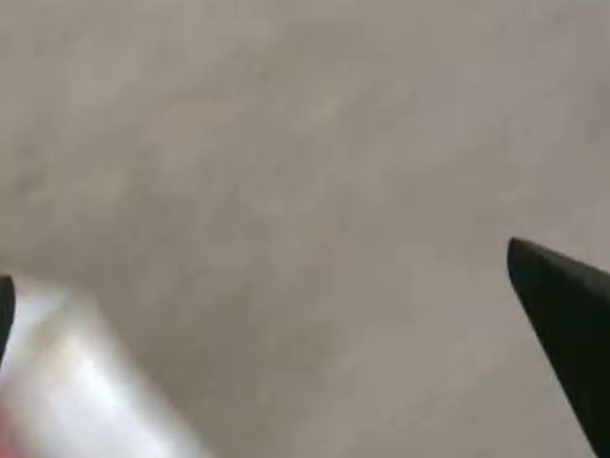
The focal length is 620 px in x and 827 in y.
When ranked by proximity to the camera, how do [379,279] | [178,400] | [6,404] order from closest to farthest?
1. [6,404]
2. [178,400]
3. [379,279]

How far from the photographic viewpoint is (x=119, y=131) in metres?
0.259

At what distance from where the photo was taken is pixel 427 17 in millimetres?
362

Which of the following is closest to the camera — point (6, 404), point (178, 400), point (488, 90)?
point (6, 404)

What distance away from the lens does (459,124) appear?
340 millimetres

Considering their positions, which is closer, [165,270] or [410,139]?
[165,270]

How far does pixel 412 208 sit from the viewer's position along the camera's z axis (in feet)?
1.008

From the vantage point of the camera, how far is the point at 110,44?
0.273m

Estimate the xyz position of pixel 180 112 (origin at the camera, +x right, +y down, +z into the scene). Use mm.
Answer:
(-56, -39, 274)

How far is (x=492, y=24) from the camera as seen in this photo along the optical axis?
0.382 meters

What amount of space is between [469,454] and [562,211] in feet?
0.412

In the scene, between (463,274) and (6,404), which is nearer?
(6,404)

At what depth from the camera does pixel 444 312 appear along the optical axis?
293 mm

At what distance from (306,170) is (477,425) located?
0.360 feet

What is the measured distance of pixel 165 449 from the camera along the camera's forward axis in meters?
0.205

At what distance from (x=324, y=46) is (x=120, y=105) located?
11.2 cm

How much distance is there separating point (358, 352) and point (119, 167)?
0.116 meters

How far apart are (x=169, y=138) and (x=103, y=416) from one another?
10.5 centimetres

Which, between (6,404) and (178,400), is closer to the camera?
(6,404)

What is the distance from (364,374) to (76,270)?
4.78 inches

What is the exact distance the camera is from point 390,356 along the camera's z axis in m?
0.273

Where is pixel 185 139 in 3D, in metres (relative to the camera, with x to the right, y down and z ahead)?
(-0.053, -0.030, 0.271)

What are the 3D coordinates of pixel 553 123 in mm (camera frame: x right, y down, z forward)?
(137, -45, 370)
